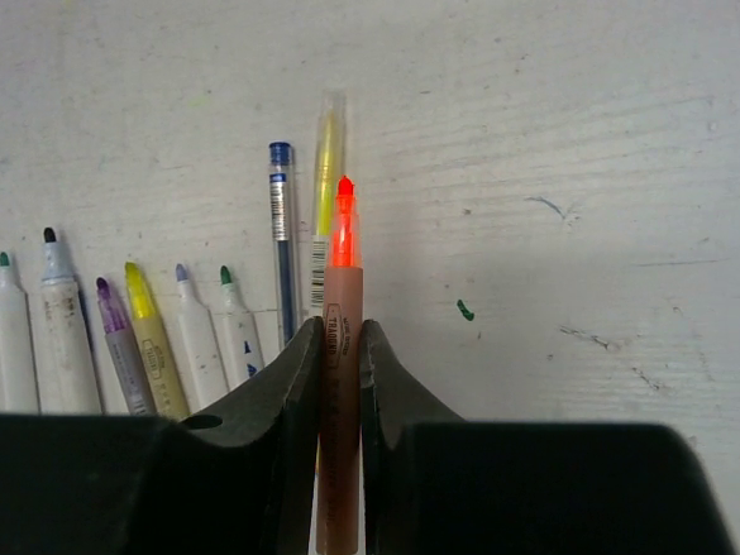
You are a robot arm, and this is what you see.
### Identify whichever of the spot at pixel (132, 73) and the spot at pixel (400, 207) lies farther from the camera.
spot at pixel (132, 73)

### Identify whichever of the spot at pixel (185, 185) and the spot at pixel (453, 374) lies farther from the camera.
spot at pixel (185, 185)

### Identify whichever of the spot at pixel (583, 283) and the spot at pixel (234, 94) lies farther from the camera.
spot at pixel (234, 94)

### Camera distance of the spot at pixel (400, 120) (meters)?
0.179

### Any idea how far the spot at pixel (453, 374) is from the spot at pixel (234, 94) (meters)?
0.139

